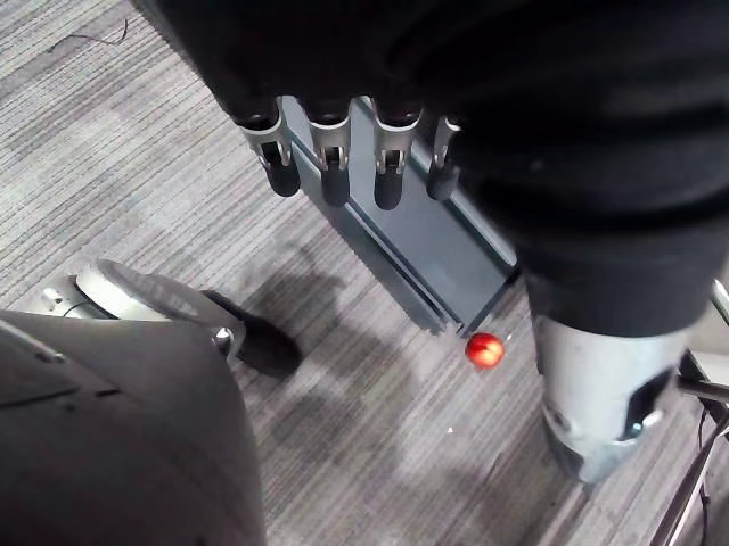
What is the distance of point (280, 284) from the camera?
55.0 cm

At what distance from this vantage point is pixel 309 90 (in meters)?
0.08

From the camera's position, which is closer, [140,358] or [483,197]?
[483,197]

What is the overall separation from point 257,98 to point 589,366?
11.4 centimetres

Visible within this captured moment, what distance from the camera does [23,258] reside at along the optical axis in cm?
47.5

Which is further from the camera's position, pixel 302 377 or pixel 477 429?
pixel 477 429

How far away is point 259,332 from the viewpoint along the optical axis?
0.54m

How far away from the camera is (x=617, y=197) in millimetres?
58

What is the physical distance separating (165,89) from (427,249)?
46.0 centimetres

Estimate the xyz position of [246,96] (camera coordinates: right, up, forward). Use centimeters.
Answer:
(-3.3, 4.8, 8.9)

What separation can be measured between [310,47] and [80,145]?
612 mm

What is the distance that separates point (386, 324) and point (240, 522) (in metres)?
0.48

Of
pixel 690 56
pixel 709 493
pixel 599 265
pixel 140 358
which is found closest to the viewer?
pixel 690 56

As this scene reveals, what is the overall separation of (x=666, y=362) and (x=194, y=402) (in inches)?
6.54

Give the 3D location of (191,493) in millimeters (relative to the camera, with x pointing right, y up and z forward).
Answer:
(-55, -64, 105)

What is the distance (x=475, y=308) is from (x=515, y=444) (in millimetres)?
330

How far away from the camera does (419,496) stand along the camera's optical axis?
0.59 metres

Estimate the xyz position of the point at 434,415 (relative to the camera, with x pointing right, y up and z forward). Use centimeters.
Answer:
(10.5, -23.5, 61.2)

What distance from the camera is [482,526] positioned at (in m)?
0.62

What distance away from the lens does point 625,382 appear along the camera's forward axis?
94mm

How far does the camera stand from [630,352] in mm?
87

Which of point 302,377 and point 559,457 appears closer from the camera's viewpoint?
point 559,457

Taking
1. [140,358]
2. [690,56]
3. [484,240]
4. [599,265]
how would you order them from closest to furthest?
1. [690,56]
2. [599,265]
3. [140,358]
4. [484,240]
